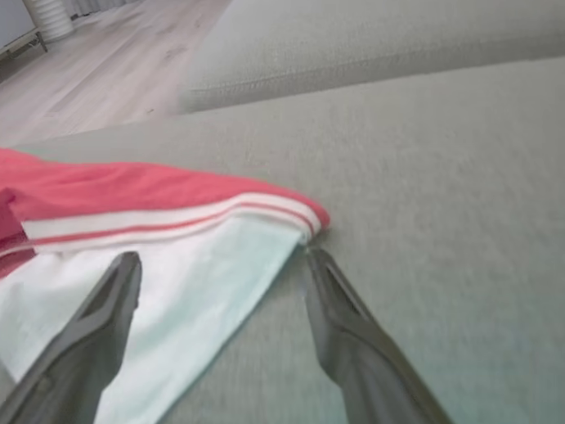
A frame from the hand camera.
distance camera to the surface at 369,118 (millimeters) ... 279
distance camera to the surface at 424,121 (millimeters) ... 261
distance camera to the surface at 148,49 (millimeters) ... 2069
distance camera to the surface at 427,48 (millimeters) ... 475
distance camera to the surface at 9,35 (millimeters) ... 2308
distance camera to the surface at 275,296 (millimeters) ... 166
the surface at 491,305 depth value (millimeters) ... 152
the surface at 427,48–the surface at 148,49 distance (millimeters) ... 1933
